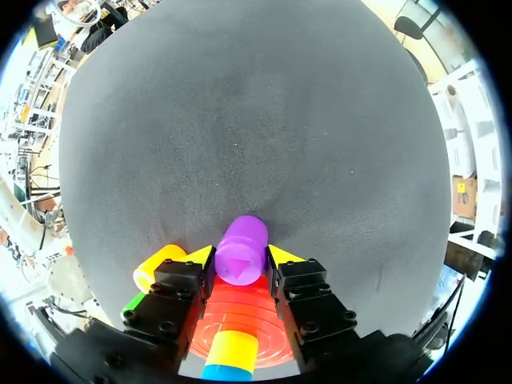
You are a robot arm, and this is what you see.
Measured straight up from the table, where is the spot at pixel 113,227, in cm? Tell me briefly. Its height is 0.0 centimetres.
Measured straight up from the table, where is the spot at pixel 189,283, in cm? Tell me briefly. Its height is 7.6 centimetres.
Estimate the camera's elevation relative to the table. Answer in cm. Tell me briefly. It's 13.4 centimetres up.
